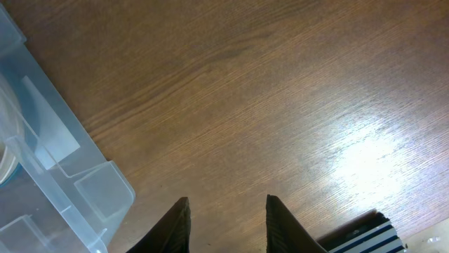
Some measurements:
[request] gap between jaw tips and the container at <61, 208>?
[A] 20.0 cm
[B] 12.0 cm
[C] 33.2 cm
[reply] [A]
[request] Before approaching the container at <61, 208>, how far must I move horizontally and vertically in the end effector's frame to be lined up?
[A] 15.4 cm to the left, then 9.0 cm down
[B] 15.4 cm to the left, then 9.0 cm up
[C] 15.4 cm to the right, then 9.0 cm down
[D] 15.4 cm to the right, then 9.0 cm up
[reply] [A]
